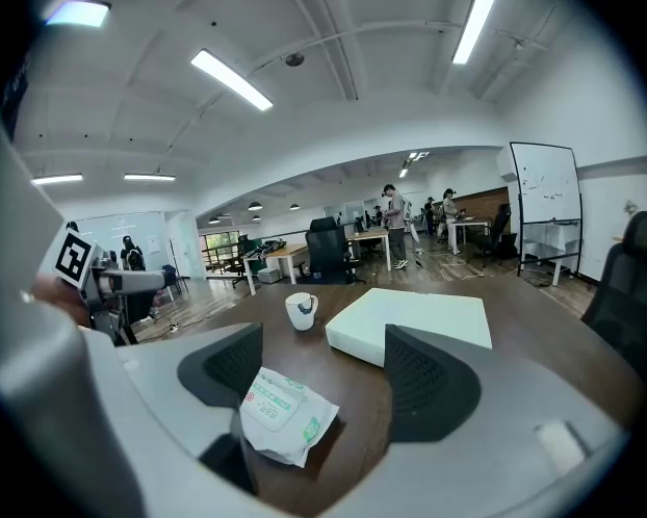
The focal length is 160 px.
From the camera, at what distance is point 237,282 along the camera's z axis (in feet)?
12.076

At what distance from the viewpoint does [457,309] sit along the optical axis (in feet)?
0.938

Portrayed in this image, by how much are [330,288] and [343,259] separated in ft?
4.209

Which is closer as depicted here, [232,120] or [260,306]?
[260,306]

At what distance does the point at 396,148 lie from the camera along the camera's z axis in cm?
220.8

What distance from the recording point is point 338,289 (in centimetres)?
69.8

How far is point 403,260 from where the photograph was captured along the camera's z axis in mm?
2848

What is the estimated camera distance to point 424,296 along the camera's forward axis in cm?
37.8

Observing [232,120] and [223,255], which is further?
[223,255]

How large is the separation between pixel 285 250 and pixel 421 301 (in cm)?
237.3

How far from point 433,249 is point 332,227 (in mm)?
3263

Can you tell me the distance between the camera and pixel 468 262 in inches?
90.69

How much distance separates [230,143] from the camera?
10.747 ft

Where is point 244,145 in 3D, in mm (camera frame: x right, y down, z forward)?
(-1995, -2858, 3164)

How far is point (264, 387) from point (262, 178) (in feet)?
12.750

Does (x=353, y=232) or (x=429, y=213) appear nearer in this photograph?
(x=353, y=232)

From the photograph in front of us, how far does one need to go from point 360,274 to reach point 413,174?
14.154 feet

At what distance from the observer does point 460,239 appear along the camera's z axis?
351.7 centimetres

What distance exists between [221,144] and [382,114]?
4034 millimetres

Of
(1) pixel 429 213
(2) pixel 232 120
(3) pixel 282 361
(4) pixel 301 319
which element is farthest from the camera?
(1) pixel 429 213

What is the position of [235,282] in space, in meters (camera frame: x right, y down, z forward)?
(-2.182, 0.599, 3.605)

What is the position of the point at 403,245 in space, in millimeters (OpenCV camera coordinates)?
(1512, -237, 2789)

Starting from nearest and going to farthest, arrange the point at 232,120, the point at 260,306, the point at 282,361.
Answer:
1. the point at 282,361
2. the point at 260,306
3. the point at 232,120
